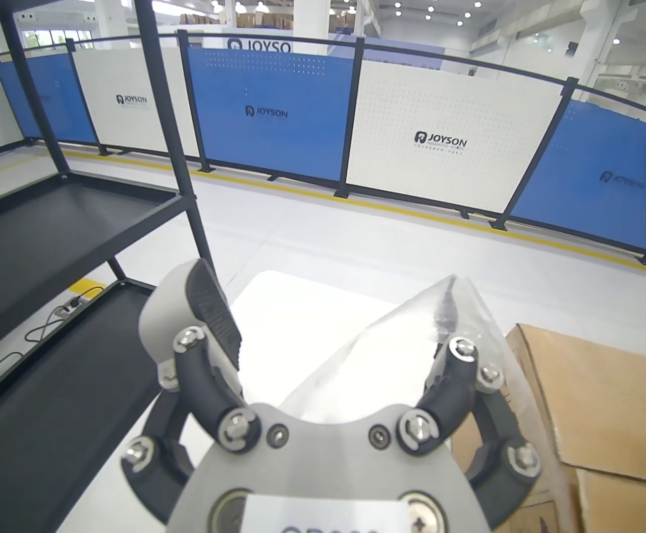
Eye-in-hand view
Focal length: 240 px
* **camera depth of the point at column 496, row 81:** 1.57 m.
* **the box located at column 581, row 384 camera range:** 0.17 m.
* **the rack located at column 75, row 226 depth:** 0.37 m.
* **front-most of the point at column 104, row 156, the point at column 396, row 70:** The point at column 396, row 70.
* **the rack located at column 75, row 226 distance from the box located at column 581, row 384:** 0.67 m.
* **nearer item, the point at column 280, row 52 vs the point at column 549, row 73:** The point at column 280, row 52.
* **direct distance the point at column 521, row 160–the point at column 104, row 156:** 4.13 m.
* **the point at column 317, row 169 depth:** 2.28 m.
